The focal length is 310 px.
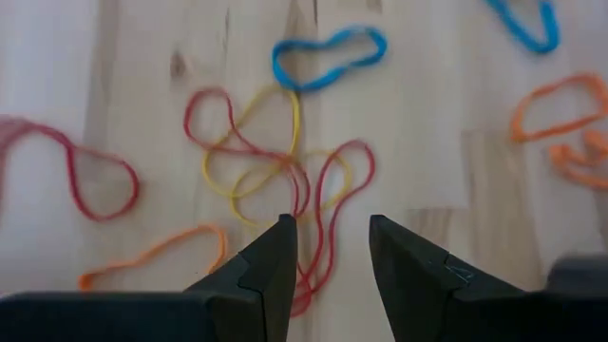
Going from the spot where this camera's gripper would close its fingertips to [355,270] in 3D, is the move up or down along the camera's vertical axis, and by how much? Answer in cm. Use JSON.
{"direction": "down", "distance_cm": 3.4}

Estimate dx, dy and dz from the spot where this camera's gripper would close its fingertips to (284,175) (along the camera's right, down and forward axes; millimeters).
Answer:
(-23, -18, 65)

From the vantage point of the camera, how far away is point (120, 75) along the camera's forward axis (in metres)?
0.174

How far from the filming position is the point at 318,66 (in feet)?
0.618

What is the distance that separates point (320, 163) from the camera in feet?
0.584

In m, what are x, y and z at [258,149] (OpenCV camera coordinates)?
(-0.027, -0.014, 0.176)

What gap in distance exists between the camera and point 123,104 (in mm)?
172

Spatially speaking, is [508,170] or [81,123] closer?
[81,123]

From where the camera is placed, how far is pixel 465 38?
0.204 meters

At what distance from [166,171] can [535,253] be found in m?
0.220

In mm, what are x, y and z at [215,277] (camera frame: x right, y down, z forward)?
(-19, 21, 63)

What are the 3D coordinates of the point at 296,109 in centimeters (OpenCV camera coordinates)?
(-0.6, -3.8, 18.2)

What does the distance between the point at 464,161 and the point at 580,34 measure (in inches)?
5.28

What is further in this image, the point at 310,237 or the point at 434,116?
the point at 434,116

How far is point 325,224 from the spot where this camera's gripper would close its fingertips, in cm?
6.3

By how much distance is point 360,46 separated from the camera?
19.4 centimetres

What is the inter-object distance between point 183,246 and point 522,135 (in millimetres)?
215

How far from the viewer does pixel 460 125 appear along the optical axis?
0.631ft

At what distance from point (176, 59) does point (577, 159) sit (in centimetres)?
25.8

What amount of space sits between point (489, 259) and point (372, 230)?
0.120 metres

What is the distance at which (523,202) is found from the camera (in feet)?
0.617

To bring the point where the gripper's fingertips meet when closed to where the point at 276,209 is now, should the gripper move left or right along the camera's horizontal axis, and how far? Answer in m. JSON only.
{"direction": "left", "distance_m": 0.027}

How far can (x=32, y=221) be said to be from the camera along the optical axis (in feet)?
0.514

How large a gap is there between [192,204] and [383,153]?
11.3cm

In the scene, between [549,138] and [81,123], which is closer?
[81,123]
